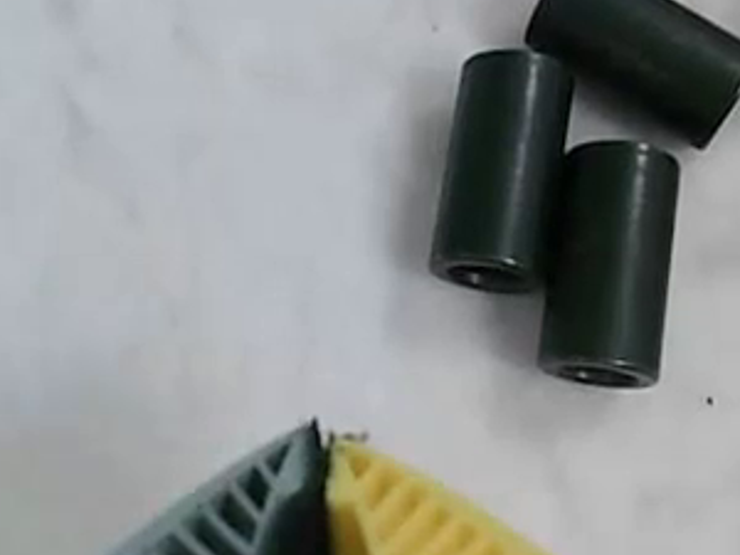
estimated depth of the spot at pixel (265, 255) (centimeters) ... 19.3
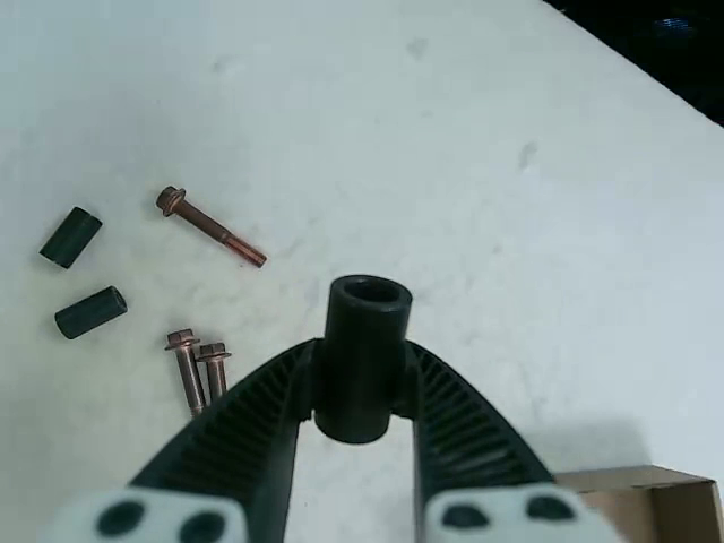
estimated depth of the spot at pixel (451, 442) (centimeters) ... 9.2
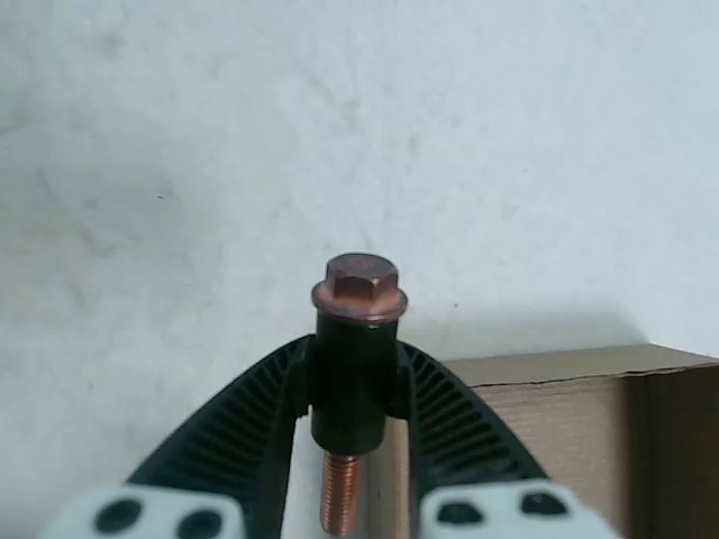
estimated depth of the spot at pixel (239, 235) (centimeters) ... 22.1
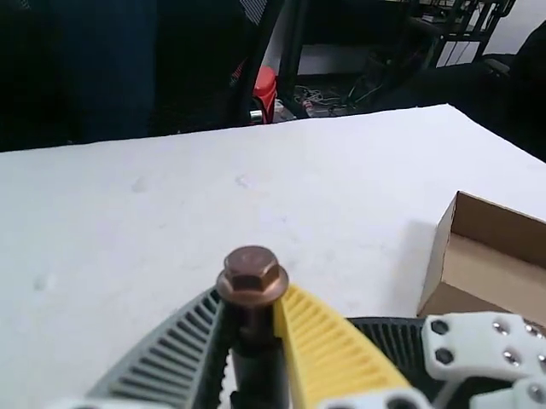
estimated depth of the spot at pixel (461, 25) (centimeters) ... 190.5
